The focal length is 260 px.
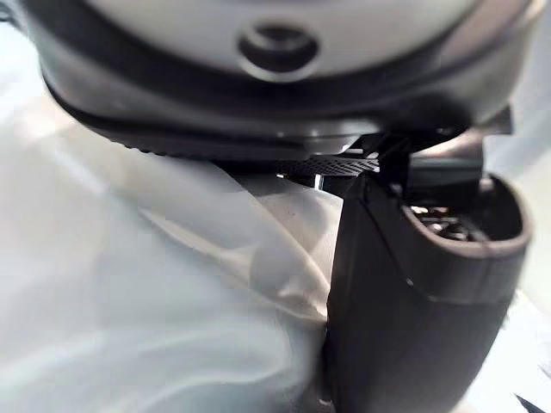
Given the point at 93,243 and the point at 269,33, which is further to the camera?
the point at 93,243

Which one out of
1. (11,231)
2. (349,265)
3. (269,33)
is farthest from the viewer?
(11,231)

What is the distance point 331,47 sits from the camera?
0.140 ft

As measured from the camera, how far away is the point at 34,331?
0.081 metres

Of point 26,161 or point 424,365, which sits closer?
point 424,365

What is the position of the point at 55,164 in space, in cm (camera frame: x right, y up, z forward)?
(-10.1, 2.4, 11.2)

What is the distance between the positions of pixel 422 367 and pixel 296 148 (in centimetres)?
5.4

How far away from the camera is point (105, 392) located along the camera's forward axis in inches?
3.14

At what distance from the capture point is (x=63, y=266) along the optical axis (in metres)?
0.092

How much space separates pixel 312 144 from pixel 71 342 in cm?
9.7

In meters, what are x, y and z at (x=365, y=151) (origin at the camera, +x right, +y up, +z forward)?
(0.021, 0.018, 0.067)

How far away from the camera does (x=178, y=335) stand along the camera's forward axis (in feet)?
0.298

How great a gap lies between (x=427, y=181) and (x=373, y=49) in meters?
0.027

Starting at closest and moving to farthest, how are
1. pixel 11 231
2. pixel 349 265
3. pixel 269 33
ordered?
1. pixel 269 33
2. pixel 349 265
3. pixel 11 231

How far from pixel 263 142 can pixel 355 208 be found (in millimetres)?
28

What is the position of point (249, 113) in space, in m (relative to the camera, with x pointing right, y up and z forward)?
(-0.007, 0.021, 0.051)

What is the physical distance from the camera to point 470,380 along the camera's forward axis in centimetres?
5.3

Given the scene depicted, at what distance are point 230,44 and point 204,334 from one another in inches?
3.45

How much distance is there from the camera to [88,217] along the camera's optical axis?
0.338 ft

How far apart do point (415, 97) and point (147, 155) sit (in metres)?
0.118

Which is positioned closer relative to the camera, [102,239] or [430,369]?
[430,369]

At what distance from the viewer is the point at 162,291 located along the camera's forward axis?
94 mm

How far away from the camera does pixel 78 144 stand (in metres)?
0.120
